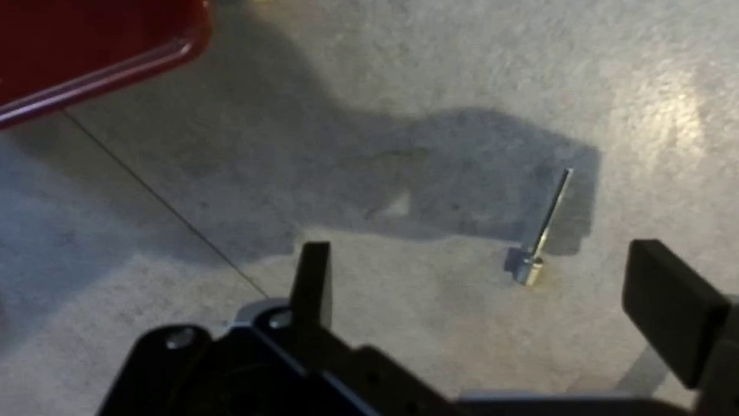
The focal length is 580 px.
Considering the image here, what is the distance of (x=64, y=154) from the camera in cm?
17.7

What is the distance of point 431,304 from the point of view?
7.63 inches

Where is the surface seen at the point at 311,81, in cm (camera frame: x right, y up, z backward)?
(-1.7, 3.6, -16.8)

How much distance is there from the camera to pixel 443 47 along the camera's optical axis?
0.164m

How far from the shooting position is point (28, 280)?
0.632ft

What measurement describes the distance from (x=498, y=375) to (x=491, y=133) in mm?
87

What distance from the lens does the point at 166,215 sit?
184mm

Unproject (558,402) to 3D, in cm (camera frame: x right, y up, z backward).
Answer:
(3.1, -3.2, -9.6)

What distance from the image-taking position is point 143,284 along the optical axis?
0.193 m

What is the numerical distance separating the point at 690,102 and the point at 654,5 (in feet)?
0.100

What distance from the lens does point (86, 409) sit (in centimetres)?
21.2

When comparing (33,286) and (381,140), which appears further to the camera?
(33,286)

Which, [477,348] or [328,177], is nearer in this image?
[328,177]

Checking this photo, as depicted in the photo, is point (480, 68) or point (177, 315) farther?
point (177, 315)

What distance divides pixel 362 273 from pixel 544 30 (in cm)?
9.1

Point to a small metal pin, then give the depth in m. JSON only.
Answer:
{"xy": [545, 231], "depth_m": 0.182}

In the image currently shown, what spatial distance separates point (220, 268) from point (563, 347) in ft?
0.386

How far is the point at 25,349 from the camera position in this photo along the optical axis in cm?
20.3
